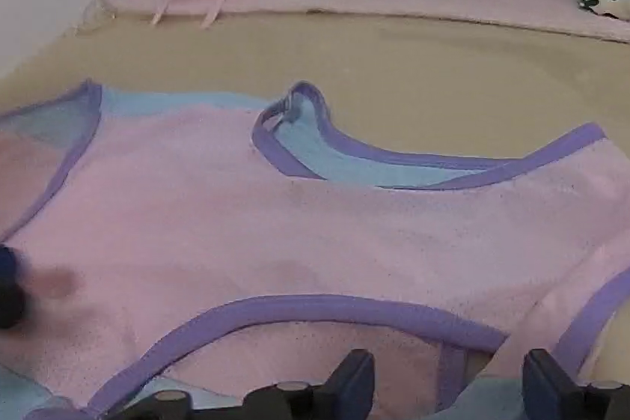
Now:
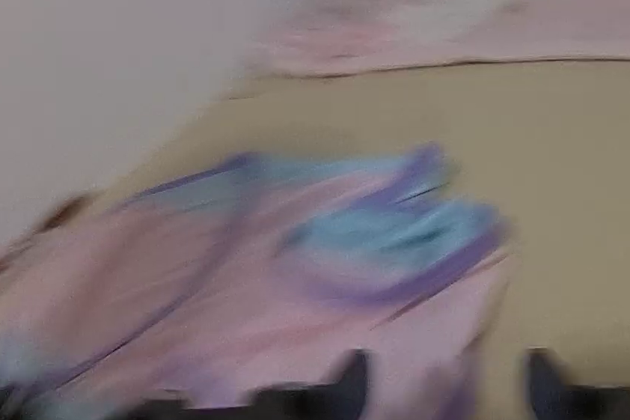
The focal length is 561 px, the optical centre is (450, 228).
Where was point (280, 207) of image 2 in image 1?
[124, 136]
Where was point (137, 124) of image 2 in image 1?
out of view
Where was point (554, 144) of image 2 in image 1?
[399, 89]
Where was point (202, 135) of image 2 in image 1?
[45, 68]
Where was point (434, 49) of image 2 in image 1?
out of view
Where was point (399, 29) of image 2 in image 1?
out of view
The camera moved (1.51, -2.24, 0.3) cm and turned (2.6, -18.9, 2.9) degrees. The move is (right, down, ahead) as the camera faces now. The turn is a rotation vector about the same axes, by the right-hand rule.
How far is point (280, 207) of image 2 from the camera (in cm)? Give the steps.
Same point in image 1: (124, 136)
Lens distortion: too large to triangulate
Depth by eye: about 37.3 cm
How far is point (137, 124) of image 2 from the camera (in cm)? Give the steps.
Same point in image 1: out of view, so can't triangulate
Depth by eye: about 56.9 cm
